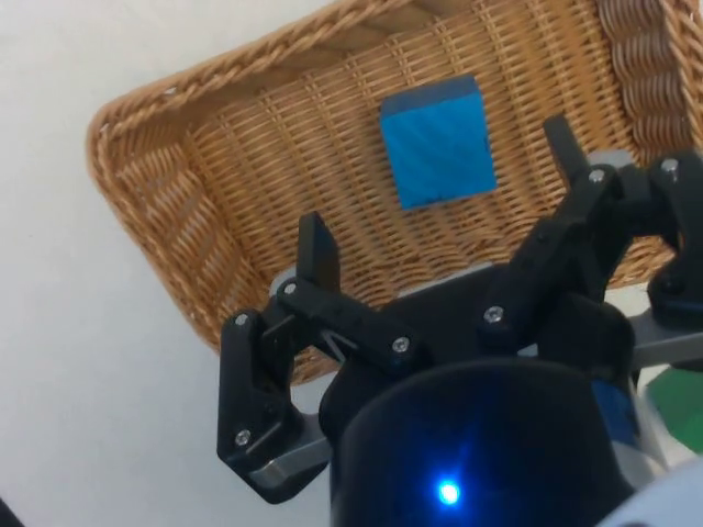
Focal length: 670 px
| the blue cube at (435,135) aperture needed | 0.050 m. |
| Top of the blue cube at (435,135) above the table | 0.063 m. |
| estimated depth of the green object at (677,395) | 0.443 m. |
